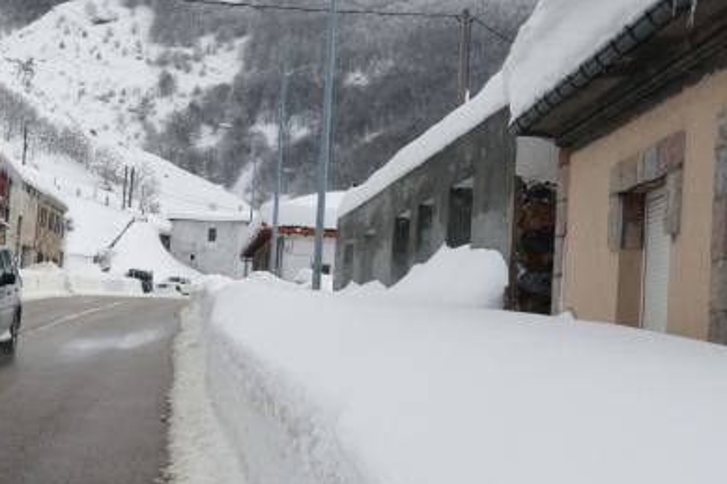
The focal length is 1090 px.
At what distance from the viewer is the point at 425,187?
18774 millimetres

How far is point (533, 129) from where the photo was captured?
40.4ft

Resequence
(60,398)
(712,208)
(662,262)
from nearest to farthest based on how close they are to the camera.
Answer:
(712,208)
(662,262)
(60,398)

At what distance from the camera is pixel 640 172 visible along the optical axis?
10.1m

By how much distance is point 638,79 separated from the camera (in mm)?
9796

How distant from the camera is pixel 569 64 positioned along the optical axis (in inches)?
391

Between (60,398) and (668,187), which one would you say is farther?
(60,398)

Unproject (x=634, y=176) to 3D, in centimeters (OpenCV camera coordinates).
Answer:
(254, -62, 1022)

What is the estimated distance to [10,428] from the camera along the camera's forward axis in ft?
32.1

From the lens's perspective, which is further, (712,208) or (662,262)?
(662,262)

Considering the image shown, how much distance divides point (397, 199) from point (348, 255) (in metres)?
7.55

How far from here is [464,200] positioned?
16810mm

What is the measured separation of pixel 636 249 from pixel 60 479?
5.79 m

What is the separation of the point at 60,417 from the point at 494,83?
273 inches

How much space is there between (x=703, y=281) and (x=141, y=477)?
4.52 m

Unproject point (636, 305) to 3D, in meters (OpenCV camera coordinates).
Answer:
(2.62, 0.61, 10.49)

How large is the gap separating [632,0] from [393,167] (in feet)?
44.0

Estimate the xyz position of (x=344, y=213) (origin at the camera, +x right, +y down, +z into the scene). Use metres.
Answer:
(-0.49, -0.75, 28.84)

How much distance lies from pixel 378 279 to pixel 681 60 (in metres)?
14.5

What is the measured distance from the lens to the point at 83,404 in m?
11.7

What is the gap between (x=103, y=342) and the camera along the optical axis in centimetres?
2042

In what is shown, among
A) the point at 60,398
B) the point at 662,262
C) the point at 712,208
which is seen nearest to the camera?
the point at 712,208
